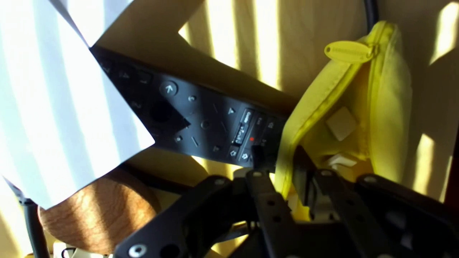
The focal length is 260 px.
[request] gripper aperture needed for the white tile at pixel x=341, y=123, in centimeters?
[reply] 1.7
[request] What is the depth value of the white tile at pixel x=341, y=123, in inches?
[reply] 6.8
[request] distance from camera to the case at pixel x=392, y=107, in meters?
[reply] 0.156
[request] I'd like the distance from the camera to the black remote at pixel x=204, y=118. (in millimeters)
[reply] 158
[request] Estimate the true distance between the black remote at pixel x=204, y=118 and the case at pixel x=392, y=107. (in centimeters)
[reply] 11.2
